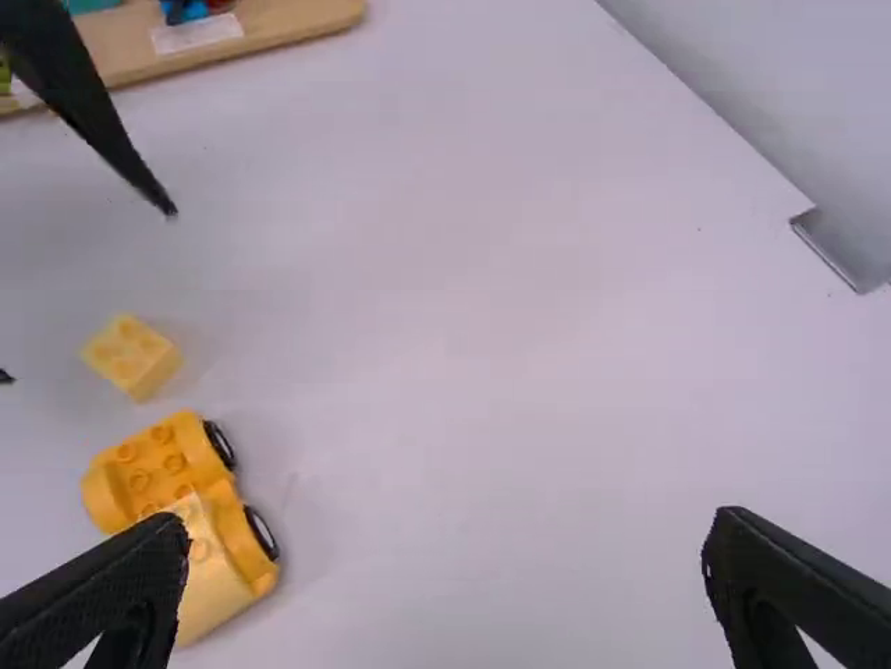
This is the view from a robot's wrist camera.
Q: What does the yellow block located at (128, 354) measure across (inches)? Just the number.
A: 1.6
Q: At what distance from the camera does the yellow block located at (128, 354) appear (inches)? Just the number.
A: 10.7
Q: how far between the yellow block located at (128, 354) and the tan tray located at (116, 34)
(Unit: inches) Just the number.
A: 11.9
